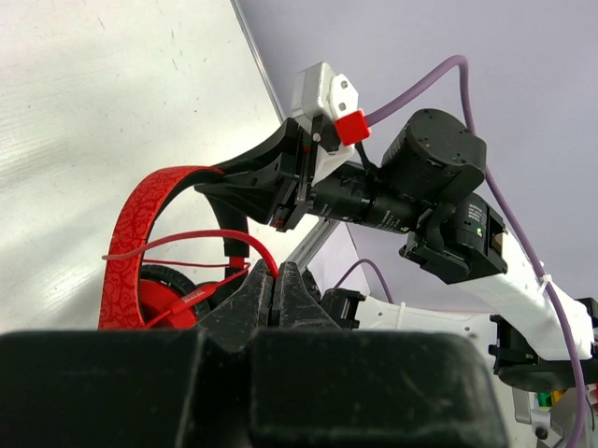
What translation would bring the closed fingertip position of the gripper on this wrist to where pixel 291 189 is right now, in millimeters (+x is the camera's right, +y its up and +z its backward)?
(5, 48, -151)

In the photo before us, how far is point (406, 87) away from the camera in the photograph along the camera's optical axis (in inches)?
25.39

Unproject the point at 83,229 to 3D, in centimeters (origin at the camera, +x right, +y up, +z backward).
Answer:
(-22.9, -0.2, -40.1)

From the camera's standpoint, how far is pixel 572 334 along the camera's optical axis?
381 millimetres

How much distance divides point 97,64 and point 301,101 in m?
0.32

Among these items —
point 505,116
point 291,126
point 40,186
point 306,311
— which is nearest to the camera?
point 306,311

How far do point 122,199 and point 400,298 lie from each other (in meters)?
0.71

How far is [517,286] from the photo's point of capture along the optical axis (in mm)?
351

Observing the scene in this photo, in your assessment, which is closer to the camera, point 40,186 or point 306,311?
point 306,311

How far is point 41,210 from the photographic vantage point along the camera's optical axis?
1.211 ft

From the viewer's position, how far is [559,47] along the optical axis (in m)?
0.52

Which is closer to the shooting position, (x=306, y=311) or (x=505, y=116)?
(x=306, y=311)

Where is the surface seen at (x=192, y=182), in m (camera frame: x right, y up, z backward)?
(-0.084, 0.038, -0.310)

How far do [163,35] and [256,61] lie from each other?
20.6 centimetres

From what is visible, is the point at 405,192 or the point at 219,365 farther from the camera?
the point at 405,192

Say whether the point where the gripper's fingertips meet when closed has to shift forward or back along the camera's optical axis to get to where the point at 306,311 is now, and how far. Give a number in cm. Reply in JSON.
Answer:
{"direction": "back", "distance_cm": 5.8}

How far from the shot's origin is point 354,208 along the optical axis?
32.7cm

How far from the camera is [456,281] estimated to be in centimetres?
34.4

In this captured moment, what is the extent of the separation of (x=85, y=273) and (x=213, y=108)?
31.1 cm

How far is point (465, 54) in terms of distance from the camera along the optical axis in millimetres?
578

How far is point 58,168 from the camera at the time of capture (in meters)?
0.39

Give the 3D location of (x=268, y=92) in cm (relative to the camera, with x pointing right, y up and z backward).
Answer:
(-4.4, 25.7, -69.6)

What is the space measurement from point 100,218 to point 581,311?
555 millimetres

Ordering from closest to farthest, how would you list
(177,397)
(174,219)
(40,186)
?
1. (177,397)
2. (40,186)
3. (174,219)

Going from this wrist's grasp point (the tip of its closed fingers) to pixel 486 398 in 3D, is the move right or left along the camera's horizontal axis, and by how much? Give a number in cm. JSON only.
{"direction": "right", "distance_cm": 2.2}

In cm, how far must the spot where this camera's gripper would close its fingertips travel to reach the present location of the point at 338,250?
70.4

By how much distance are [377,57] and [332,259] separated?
1.362 ft
